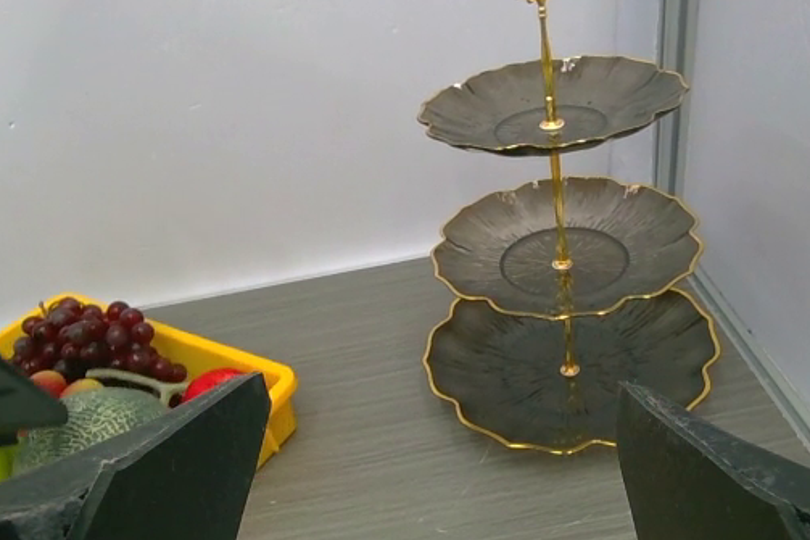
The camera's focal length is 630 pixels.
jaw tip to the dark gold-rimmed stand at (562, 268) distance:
35.9 cm
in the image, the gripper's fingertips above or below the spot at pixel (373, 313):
below
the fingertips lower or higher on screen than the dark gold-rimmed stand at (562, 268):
lower
